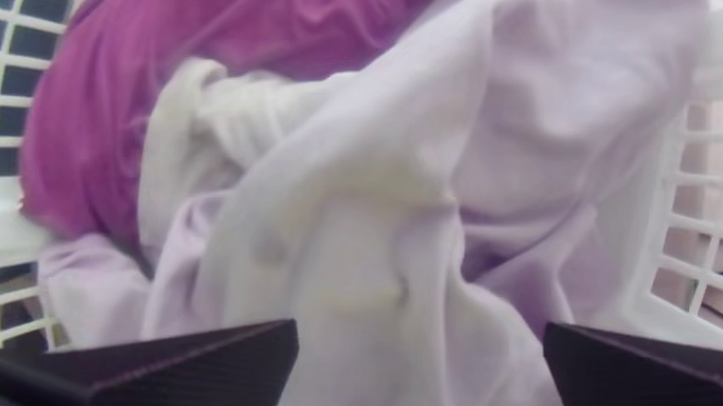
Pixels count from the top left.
Input: For this image, determine the depth of point (564, 225).
Output: 152 mm
Input: how far apart point (498, 148) and point (313, 329)
Output: 85 mm
Input: Camera-wise, point (498, 148) or point (327, 161), which is closer?
Output: Point (327, 161)
Input: Say the depth of point (313, 329).
Output: 131 mm
